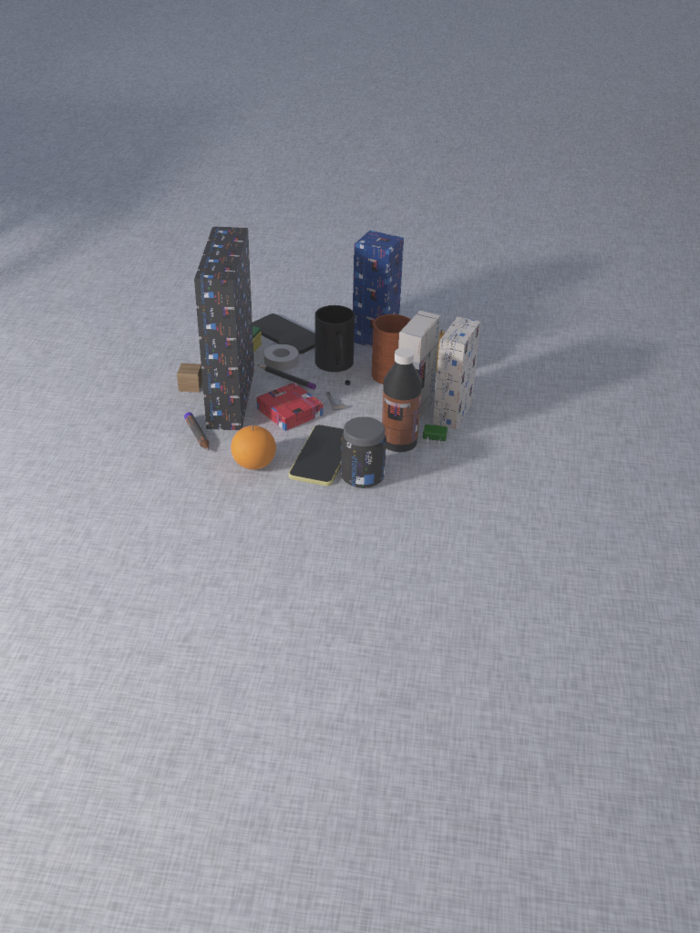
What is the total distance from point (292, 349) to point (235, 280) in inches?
13.38

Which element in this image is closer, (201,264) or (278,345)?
(201,264)

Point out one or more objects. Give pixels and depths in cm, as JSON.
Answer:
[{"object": "box", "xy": [289, 405], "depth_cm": 170.0}]

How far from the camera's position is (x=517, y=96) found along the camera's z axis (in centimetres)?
320.2

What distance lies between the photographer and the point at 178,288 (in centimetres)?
209.3

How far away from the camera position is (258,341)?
189.4cm

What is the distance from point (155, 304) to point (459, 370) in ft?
2.382

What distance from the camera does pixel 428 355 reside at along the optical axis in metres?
1.665

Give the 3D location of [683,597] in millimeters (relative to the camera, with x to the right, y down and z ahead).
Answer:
(463, 182, 1385)

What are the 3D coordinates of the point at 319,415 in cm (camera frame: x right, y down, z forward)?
(-5.3, -8.9, 171.9)

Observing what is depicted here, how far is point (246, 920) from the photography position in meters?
1.002

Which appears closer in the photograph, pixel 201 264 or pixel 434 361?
pixel 201 264

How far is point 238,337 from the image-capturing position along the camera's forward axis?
1596 millimetres

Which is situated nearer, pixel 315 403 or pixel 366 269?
pixel 315 403

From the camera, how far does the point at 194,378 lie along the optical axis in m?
1.757

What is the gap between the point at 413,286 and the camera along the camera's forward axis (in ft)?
6.960

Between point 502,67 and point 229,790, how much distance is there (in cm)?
299.2

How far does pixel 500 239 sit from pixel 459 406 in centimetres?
79.0
